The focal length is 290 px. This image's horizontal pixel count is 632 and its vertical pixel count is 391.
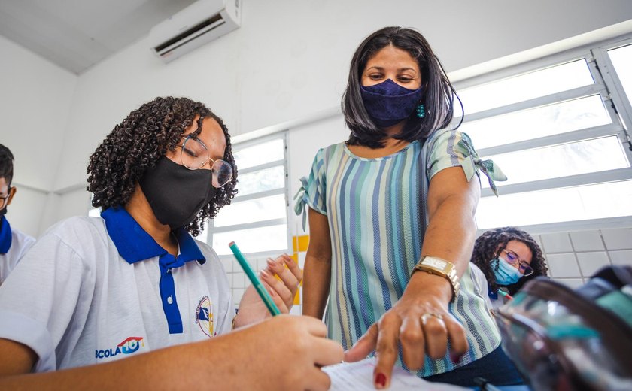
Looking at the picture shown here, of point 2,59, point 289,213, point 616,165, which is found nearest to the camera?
point 616,165

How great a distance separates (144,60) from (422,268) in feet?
15.3

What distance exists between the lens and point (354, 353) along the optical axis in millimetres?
417

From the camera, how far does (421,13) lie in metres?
2.24

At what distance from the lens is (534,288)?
0.87 ft

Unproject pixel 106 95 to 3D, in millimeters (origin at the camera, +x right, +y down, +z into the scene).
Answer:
(-3025, -1450, 4145)

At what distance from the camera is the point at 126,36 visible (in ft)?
13.0

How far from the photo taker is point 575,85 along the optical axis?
1.94 m

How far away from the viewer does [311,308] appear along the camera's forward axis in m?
0.86

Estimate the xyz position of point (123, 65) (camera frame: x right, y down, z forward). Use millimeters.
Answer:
(-2767, -1872, 4117)

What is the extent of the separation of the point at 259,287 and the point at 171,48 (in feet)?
12.9

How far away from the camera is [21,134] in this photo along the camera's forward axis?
12.8 ft

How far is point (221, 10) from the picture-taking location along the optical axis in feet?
10.1

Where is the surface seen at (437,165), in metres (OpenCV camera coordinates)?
(0.28, -0.07, 0.67)

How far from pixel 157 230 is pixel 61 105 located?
16.9 feet

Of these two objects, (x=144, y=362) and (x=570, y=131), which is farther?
(x=570, y=131)

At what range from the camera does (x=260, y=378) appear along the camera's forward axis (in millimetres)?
330

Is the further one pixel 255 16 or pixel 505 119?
pixel 255 16

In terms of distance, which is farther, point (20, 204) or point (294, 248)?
point (20, 204)

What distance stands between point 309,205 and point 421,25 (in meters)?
2.06

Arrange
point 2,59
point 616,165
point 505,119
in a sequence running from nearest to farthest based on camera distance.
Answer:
point 616,165 < point 505,119 < point 2,59

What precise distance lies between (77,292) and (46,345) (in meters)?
0.11

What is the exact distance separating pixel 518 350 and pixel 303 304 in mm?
654
